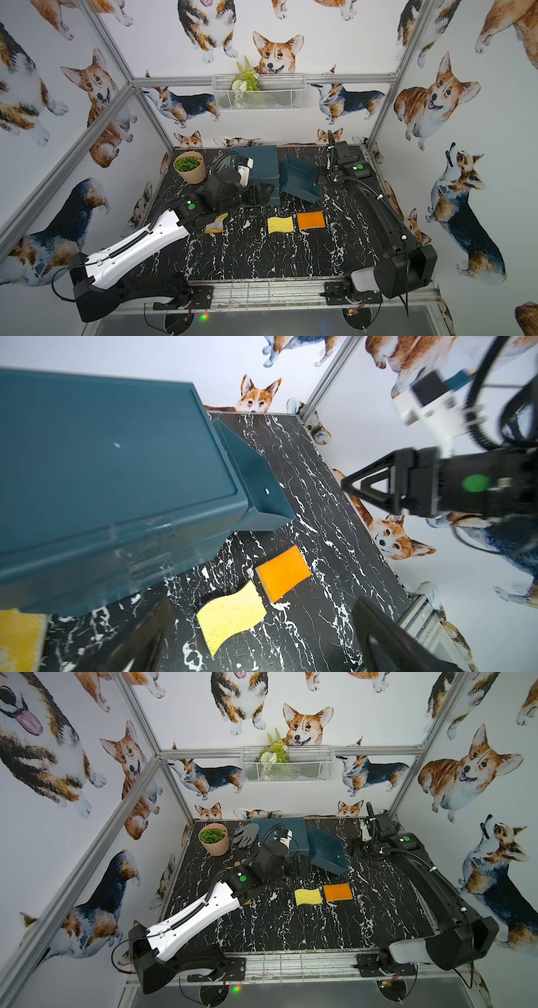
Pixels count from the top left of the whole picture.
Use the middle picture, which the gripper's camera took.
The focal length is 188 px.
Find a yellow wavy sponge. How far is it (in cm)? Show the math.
Pixel: (231, 617)
Edge pixels: (217, 598), (241, 631)
Apparent size = √((241 − 217)² + (631 − 598)²) = 41 px
Real size ≈ 6.6 cm
Depth = focal length × real size / apparent size = 188 × 6.6 / 41 = 30.3 cm
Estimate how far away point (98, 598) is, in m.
0.236
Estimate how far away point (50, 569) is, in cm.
12.3
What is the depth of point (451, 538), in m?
0.498
